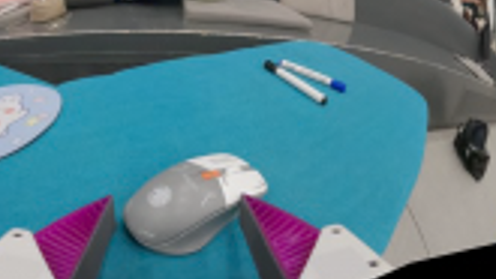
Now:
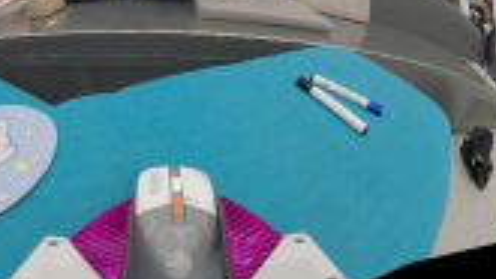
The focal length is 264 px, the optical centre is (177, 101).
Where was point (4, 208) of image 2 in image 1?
[16, 148]
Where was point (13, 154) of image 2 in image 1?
[25, 115]
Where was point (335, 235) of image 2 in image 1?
[285, 172]
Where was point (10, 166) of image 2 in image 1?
[23, 122]
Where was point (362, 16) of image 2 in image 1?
[346, 16]
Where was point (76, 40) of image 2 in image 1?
[77, 39]
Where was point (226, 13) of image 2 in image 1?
[211, 15]
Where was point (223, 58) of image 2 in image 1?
[207, 54]
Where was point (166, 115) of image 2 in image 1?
[149, 88]
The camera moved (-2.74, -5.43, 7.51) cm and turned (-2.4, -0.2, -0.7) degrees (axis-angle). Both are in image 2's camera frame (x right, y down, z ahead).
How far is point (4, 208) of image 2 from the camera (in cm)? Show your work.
Same point in image 1: (16, 148)
Lens distortion: too large to triangulate
Estimated depth ≈ 18.1 cm
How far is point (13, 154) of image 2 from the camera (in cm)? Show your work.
Same point in image 1: (25, 115)
Lens distortion: too large to triangulate
Estimated depth ≈ 24.0 cm
